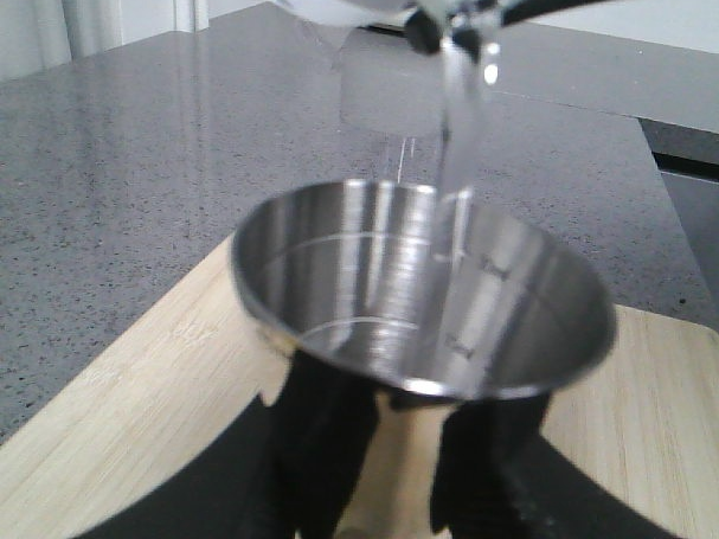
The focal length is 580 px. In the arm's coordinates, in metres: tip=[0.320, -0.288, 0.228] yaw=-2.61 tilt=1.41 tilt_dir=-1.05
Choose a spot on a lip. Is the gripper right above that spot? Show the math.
Lip: at (456, 24)
Spot straight below the gripper: (377, 397)
Gap right in the picture ≈ 0.006 m
Gap up in the picture ≈ 0.006 m
Picture right, in the arm's axes = (cos(yaw), sin(yaw)) = (cos(-2.61), sin(-2.61)) = (-0.862, -0.507)
Picture up, in the arm's axes = (-sin(yaw), cos(yaw)) = (0.507, -0.862)
Move = gap right × picture right + gap up × picture up = 0.006 × (-0.862, -0.507) + 0.006 × (0.507, -0.862) = (-0.002, -0.008) m
Goal = tip + move = (0.320, -0.288) + (-0.002, -0.008) = (0.318, -0.296) m
Distance to move = √((-0.002)² + (-0.008)²) = 0.008 m
Lined up (within 0.02 m)? 0.008 < 0.02, so yes
